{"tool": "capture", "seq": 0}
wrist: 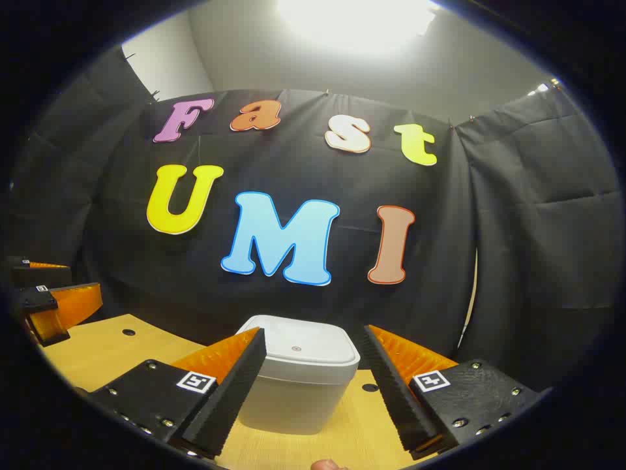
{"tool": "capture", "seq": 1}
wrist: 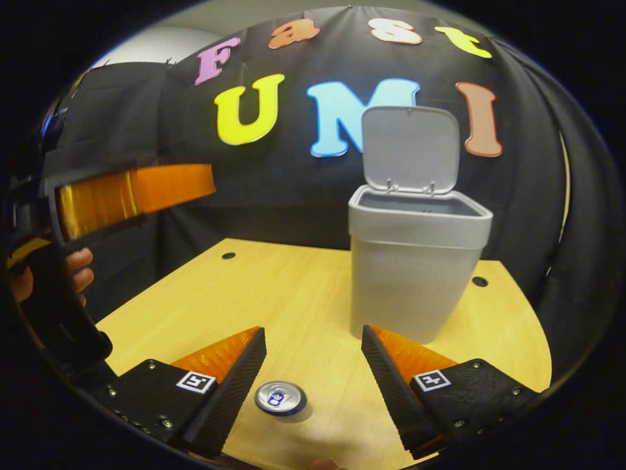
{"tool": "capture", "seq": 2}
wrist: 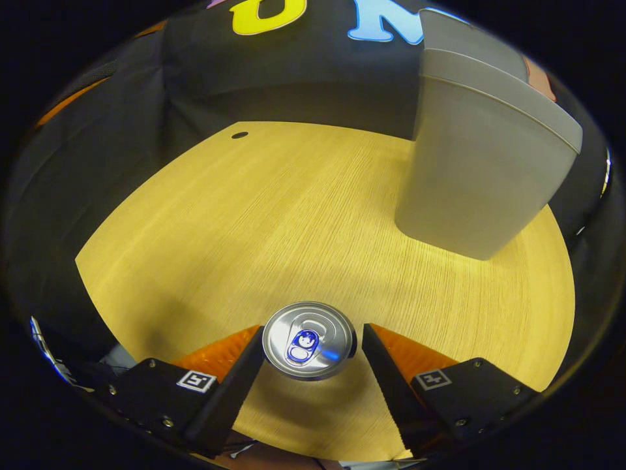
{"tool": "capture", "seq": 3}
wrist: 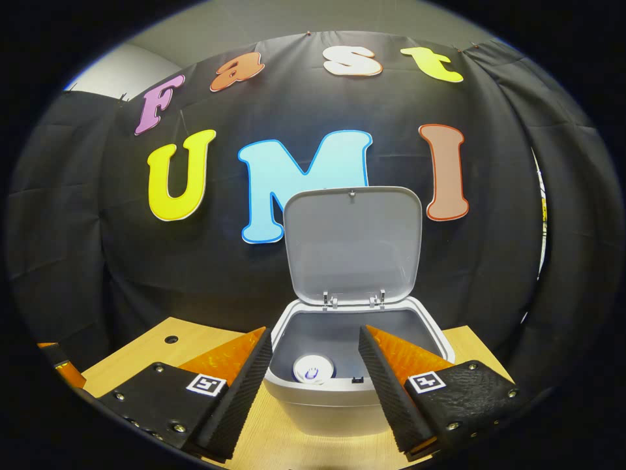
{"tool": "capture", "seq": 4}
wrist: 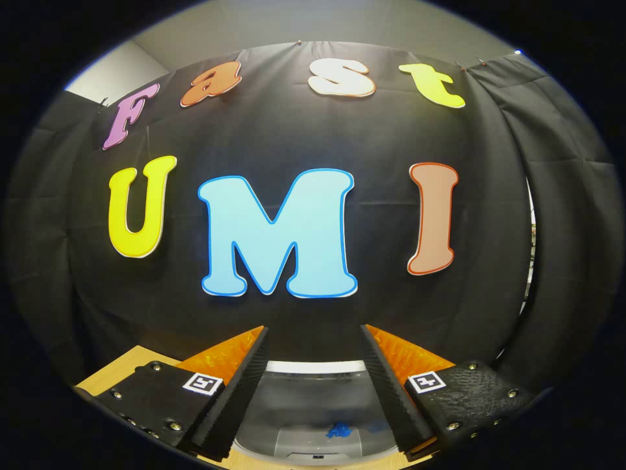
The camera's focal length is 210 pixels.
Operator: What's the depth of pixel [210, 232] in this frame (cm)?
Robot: Depth: 41.3 cm.
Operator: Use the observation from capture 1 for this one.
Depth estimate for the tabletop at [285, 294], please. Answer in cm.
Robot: 49.2 cm.
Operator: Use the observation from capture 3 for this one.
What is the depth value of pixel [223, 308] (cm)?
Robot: It's roughly 58.3 cm from the lens.
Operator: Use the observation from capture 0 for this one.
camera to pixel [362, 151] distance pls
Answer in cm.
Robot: Pixel [362, 151] sits about 71.4 cm away.
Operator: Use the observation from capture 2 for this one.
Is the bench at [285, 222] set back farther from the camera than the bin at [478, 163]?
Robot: Yes
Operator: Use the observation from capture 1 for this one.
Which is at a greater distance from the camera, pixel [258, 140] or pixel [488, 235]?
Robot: Pixel [258, 140] is farther.
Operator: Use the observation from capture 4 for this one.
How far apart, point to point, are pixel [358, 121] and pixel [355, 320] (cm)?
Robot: roughly 52.1 cm
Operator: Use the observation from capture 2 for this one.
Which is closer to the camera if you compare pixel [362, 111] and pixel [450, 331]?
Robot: The nearer one is pixel [450, 331].
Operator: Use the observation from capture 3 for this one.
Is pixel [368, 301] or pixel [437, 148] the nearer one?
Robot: Pixel [368, 301] is nearer.
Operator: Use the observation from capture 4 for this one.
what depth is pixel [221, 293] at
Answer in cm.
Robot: Around 42.0 cm.
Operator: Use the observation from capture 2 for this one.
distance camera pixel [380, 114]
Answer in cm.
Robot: 45.4 cm, roughly.
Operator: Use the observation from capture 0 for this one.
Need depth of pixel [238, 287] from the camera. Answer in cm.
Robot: About 61.3 cm.
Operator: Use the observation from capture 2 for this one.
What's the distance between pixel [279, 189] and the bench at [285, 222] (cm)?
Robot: Around 8.7 cm.
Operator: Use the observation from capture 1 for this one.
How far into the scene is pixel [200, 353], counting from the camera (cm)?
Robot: Around 9.0 cm.
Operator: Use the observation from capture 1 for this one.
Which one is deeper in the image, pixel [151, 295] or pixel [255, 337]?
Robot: Pixel [151, 295], by depth.
